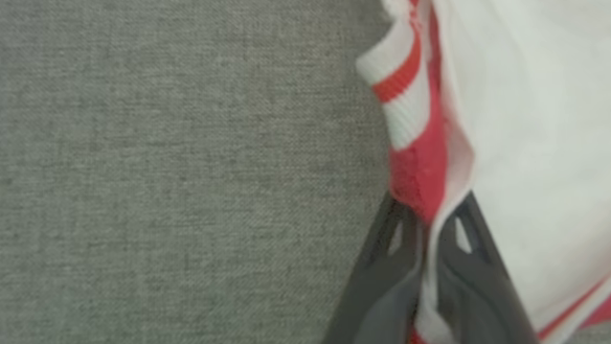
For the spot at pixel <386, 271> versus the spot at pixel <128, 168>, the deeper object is the spot at pixel <128, 168>.
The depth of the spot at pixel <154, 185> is 14 cm.
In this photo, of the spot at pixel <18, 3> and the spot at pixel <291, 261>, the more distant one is the spot at pixel <18, 3>.
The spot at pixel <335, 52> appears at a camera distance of 14 cm.
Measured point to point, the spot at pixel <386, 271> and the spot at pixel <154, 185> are 8 cm apart.
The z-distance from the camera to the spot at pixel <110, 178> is 14 cm.
